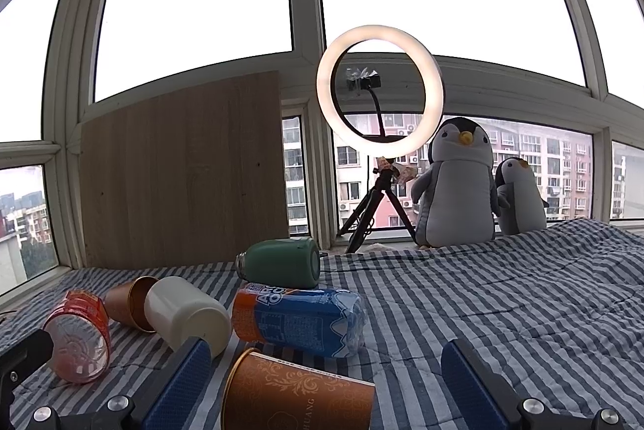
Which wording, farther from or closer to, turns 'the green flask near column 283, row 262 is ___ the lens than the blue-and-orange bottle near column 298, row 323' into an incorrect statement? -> closer to
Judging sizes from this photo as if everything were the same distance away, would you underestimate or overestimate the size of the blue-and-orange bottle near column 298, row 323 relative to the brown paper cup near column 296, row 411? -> underestimate
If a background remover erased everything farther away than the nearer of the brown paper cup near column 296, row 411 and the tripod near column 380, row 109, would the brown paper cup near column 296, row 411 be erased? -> no
